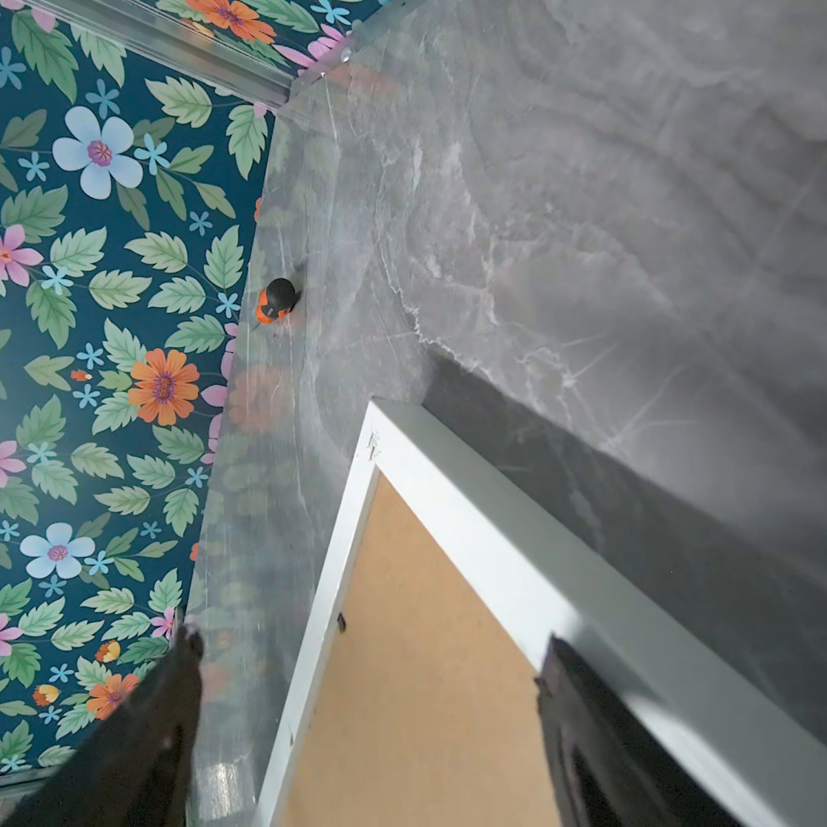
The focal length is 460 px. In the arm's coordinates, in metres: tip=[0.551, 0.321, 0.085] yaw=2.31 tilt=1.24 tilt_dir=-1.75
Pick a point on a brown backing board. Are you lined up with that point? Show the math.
Brown backing board: at (426, 739)
Going straight down, the gripper lands at: (519, 652)
Offset right in the image ≈ -0.050 m
Offset up in the image ≈ -0.027 m
Image right, in the arm's axes = (cos(yaw), sin(yaw)) = (cos(2.31), sin(2.31)) = (-0.674, 0.739)
Image up, in the arm's axes = (-sin(yaw), cos(yaw)) = (-0.739, -0.674)
Move = offset right × image right + offset up × image up = -0.050 × (-0.674, 0.739) + (-0.027) × (-0.739, -0.674) = (0.054, -0.019) m
New position = tip + move = (0.551, 0.321) + (0.054, -0.019) = (0.605, 0.302) m
Distance to move = √(0.054² + (-0.019)²) = 0.057 m
Lined up (within 0.02 m)? 0.057 ≥ 0.02, so no
